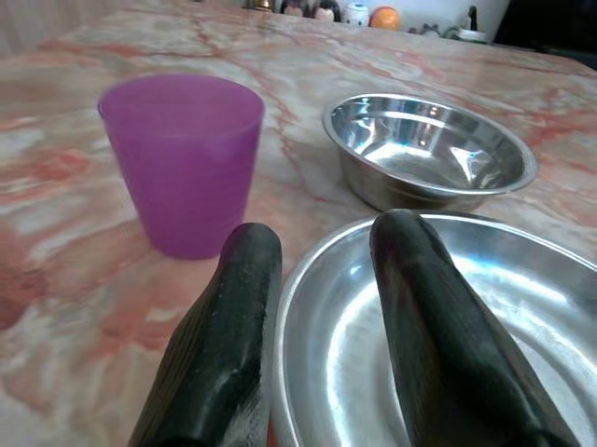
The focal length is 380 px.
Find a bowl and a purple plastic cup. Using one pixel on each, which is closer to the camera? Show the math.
Bowl: at (415, 153), depth ≈ 31.9 cm
Purple plastic cup: at (198, 168), depth ≈ 16.4 cm
Comparison: 16.4 < 31.9
Closer: purple plastic cup
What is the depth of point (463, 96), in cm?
49.4
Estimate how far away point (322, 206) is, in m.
0.266
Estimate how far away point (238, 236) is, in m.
0.092
